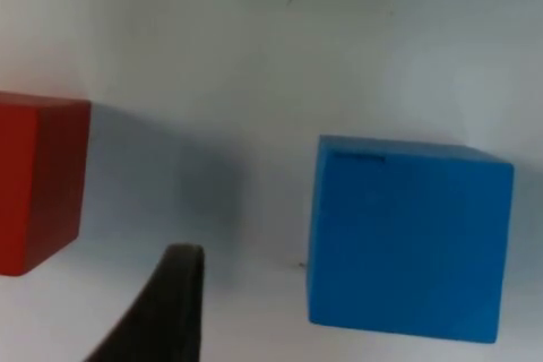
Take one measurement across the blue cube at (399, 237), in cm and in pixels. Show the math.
Physical size ≈ 5.0 cm
Endpoints: (312, 229), (506, 248)
Size in the image = √((506 - 312)² + (248 - 229)²) = 195 px
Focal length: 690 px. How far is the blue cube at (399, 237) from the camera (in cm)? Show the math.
Depth = focal length × physical size / size in the image = 690 × 5.0 / 195 = 17.7 cm
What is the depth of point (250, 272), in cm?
23.8
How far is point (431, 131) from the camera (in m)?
0.230
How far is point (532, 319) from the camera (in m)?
0.229
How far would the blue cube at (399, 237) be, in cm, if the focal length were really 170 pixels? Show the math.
Depth = focal length × physical size / size in the image = 170 × 5.0 / 195 = 4.4 cm
